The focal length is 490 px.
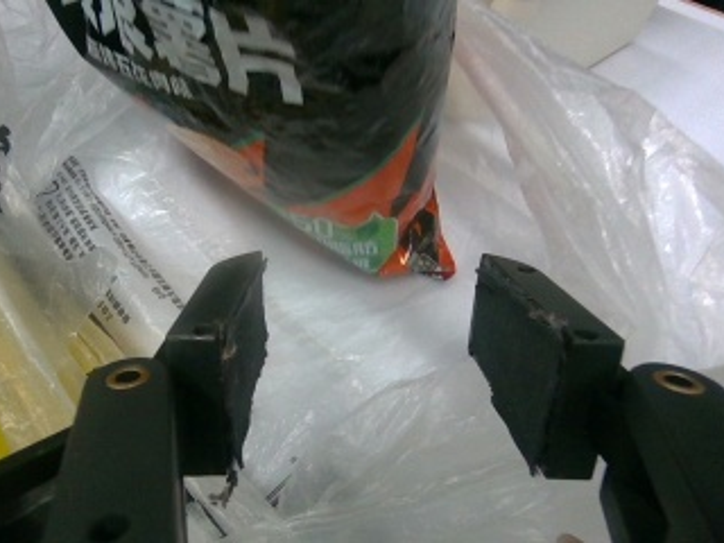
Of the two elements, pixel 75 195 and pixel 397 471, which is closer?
pixel 397 471

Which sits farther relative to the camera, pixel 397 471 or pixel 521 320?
pixel 397 471

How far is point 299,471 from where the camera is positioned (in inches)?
6.32

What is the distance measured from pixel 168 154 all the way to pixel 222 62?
116 millimetres

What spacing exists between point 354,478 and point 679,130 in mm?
252

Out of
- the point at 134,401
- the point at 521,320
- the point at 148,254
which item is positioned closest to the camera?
the point at 134,401

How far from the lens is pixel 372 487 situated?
161mm

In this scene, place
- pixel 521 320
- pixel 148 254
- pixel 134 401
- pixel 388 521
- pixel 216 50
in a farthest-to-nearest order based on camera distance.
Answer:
1. pixel 148 254
2. pixel 388 521
3. pixel 216 50
4. pixel 521 320
5. pixel 134 401

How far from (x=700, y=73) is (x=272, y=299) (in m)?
0.297

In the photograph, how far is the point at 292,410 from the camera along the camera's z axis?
17.0cm

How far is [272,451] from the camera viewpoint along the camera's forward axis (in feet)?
0.533

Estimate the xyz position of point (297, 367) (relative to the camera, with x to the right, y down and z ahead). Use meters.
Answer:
(-0.024, 0.035, 0.180)

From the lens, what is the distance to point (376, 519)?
0.514 ft

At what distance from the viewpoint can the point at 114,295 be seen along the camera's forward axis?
18.1cm

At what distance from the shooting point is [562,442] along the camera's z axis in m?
0.079

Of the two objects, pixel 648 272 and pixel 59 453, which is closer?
pixel 59 453

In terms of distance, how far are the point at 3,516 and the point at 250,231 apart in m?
0.159

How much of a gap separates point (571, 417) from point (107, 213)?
0.634 ft

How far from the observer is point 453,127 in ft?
0.815

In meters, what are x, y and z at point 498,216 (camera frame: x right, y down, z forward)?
(0.063, -0.026, 0.233)

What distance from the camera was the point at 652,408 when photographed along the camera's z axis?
0.065 metres

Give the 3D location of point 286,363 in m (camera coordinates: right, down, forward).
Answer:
(-0.028, 0.034, 0.181)

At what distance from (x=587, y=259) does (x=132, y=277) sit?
188mm
